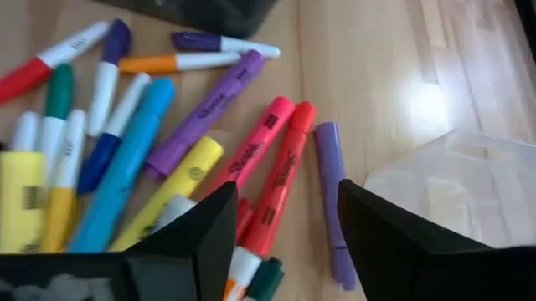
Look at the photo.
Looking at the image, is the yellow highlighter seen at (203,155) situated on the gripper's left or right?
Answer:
Left
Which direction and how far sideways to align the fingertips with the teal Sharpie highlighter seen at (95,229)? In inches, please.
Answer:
Left: 4.1 in
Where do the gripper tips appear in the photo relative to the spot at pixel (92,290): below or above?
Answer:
Above
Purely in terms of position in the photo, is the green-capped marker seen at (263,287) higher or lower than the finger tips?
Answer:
Lower
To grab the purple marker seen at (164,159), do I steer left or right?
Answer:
Left
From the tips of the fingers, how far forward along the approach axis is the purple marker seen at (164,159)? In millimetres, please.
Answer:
About 61 mm
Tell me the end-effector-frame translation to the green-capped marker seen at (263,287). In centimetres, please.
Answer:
Left: 1.3 cm, down: 8.6 cm, forward: 3.2 cm
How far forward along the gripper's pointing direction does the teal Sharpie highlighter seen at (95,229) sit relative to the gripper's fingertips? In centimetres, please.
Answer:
About 2.8 cm
